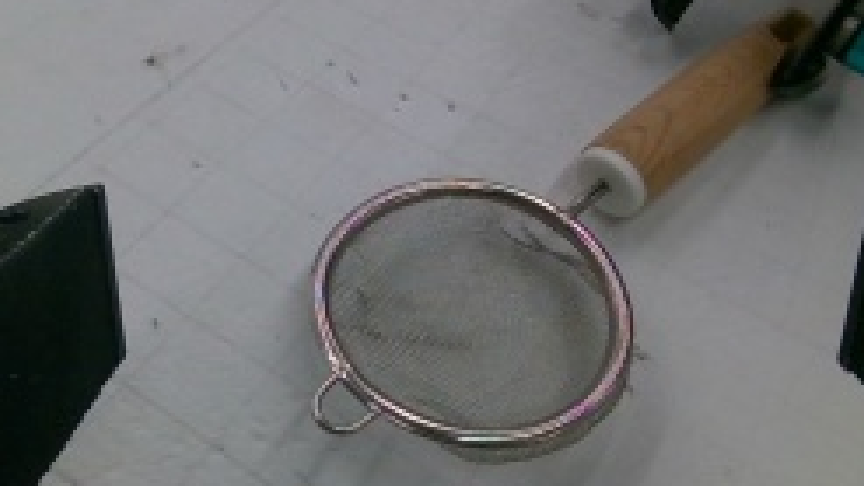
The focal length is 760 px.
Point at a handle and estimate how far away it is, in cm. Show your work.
Pixel: (648, 148)
Opposite edges: (676, 77), (724, 138)
Size in pixels = √((724 - 676)² + (138 - 77)²) = 78 px
True size ≈ 2.2 cm
Depth = focal length · true size / size in pixels = 760 · 2.2 / 78 = 21.4 cm
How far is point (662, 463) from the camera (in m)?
0.161
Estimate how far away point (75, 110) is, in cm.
20.8
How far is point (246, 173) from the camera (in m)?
0.201
